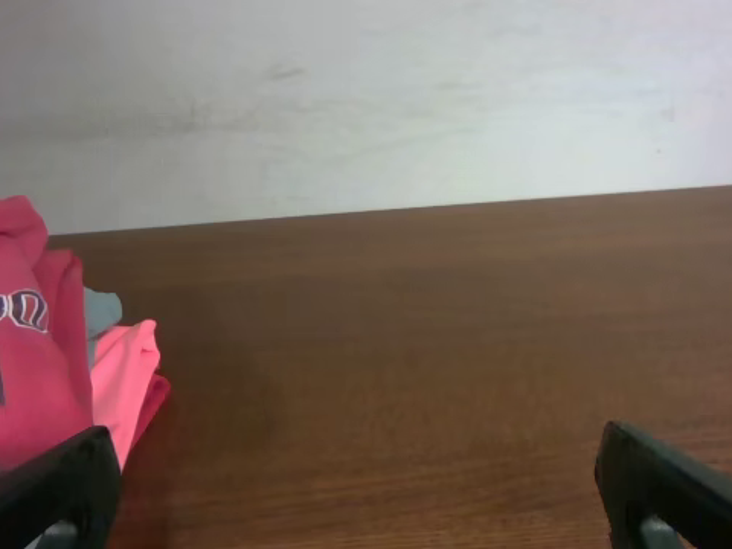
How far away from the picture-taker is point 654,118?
599 mm

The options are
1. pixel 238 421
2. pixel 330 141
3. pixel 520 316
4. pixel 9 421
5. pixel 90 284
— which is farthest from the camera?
pixel 330 141

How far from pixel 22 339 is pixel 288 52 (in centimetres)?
42.3

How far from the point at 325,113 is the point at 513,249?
26.1cm

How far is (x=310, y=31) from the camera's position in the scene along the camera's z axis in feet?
1.73

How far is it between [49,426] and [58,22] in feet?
1.61

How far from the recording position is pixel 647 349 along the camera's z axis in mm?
375

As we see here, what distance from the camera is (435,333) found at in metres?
0.41

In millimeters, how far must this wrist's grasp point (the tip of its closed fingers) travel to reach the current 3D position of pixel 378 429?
233

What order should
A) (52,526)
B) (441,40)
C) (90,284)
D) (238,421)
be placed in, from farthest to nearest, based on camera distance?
1. (441,40)
2. (90,284)
3. (238,421)
4. (52,526)

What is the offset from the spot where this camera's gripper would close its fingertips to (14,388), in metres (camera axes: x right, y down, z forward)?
(-0.141, 0.012, 0.103)

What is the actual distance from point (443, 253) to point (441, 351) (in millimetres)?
163

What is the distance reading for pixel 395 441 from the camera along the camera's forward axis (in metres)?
0.31

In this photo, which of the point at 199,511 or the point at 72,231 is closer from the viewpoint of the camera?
the point at 199,511

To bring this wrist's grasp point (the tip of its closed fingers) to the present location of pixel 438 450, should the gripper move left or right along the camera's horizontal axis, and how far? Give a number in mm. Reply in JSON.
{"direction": "right", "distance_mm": 46}

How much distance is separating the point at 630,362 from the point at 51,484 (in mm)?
379

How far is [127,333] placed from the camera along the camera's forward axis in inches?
13.85

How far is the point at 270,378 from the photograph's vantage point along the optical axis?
366mm

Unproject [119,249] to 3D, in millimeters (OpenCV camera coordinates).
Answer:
(-286, -29, 569)

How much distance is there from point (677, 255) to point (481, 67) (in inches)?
11.36

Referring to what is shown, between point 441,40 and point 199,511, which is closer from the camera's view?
point 199,511

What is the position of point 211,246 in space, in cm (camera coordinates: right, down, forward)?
(-17.7, -3.2, 56.5)

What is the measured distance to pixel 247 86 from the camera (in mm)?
550

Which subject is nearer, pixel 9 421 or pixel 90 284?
pixel 9 421

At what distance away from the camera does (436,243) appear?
1.792 feet

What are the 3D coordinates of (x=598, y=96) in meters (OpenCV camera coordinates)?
(0.274, -0.209, 0.583)

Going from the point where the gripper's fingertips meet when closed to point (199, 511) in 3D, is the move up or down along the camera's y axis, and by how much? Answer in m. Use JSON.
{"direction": "down", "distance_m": 0.098}
